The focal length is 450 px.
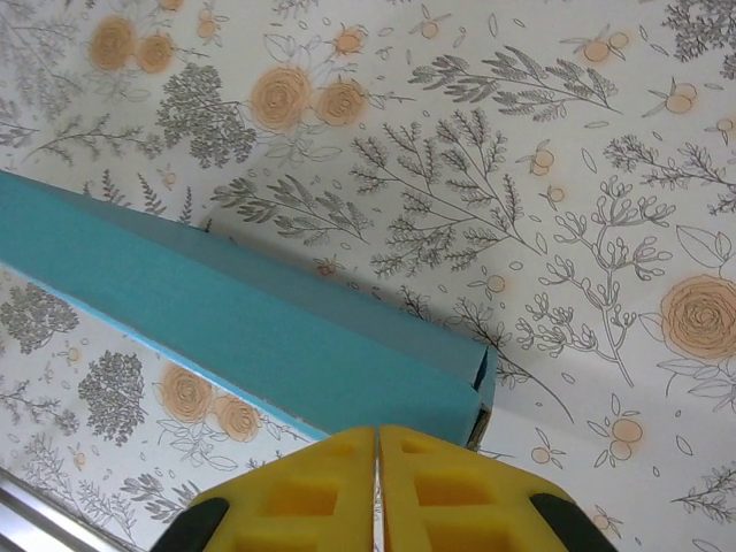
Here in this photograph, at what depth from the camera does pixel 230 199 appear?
284 mm

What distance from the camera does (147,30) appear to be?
1.019 ft

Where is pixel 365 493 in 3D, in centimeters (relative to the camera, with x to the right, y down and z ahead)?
(-0.1, 3.2, 6.5)

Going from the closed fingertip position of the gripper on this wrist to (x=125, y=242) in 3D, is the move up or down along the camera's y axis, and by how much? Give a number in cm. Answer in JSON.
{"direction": "up", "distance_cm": 4.7}

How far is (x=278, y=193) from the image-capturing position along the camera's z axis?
27.5 cm

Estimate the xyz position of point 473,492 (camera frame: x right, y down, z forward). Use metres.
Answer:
(0.016, 0.035, 0.071)

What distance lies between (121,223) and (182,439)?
18.1cm

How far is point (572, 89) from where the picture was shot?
0.230 metres

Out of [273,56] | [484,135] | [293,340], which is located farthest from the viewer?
[273,56]

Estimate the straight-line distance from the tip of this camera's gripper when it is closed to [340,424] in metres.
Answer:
0.018

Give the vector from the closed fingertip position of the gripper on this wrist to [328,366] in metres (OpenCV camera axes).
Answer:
(-0.012, -0.012, 0.025)

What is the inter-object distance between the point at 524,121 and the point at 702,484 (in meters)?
0.195

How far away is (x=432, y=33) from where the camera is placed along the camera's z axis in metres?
0.253

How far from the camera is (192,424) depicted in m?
0.284

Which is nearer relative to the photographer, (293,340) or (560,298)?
(293,340)

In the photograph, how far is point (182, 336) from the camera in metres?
0.131

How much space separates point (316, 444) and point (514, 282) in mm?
176

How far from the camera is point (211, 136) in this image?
0.291m

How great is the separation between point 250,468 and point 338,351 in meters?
0.191

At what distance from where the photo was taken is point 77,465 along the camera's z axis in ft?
1.012

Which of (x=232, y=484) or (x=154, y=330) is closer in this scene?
(x=232, y=484)

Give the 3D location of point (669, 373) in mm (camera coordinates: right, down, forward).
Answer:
(142, 46, 211)

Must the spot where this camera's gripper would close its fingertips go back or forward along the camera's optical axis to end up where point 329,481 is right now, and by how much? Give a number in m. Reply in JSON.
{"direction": "back", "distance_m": 0.022}

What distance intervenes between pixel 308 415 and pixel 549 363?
0.155 m

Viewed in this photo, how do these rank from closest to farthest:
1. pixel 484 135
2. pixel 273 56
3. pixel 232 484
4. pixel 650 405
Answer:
pixel 232 484 → pixel 650 405 → pixel 484 135 → pixel 273 56

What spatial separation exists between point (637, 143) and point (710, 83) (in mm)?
41
